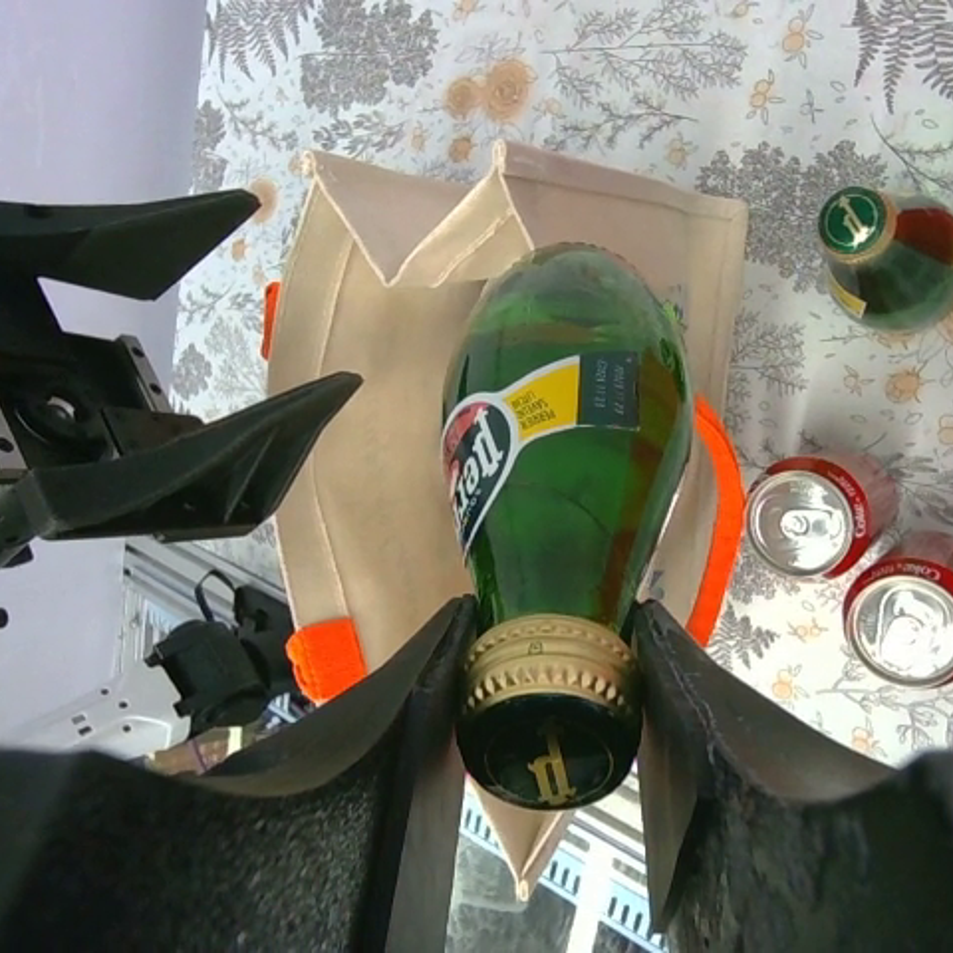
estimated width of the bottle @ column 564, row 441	40 mm.
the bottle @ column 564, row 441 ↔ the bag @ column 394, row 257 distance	224 mm.
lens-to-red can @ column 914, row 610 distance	366 mm.
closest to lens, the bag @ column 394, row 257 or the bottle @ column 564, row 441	The bottle.
